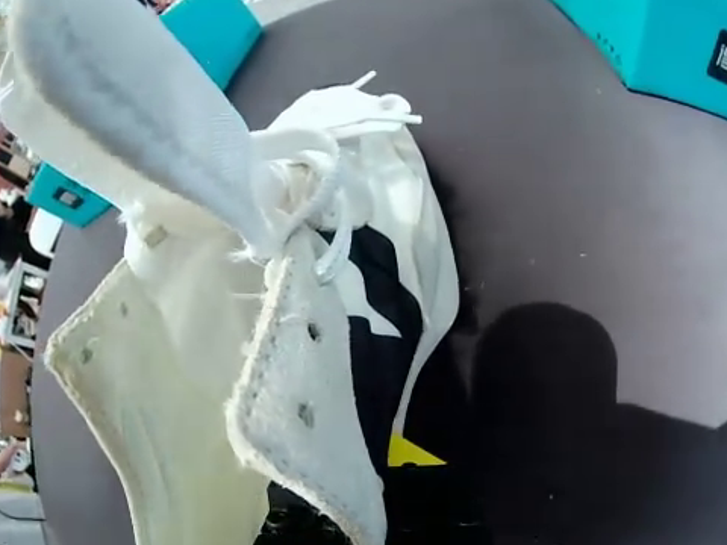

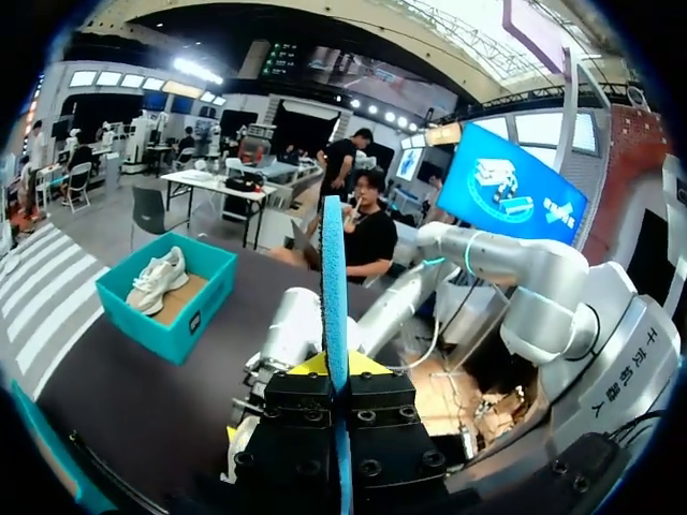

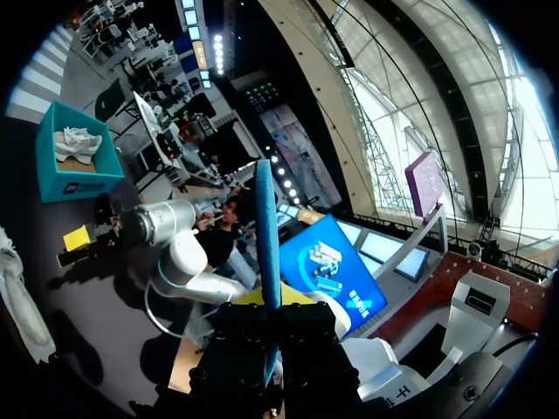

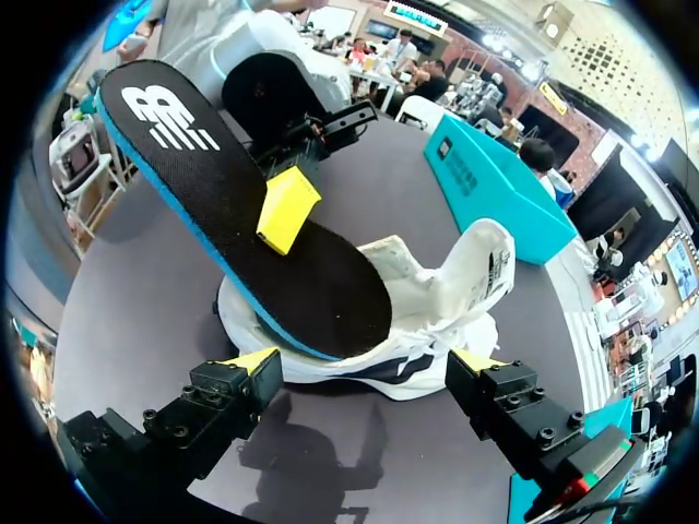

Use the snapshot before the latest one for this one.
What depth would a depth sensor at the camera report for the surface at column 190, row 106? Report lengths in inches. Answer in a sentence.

The camera is 203.1 inches from the surface at column 190, row 106.

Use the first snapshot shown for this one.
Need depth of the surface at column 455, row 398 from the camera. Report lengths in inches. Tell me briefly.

About 5.3 inches from the camera.

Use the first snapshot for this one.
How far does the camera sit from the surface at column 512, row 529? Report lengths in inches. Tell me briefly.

Estimated at 4.0 inches.

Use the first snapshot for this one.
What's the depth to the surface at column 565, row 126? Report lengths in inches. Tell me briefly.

Close to 6.5 inches.

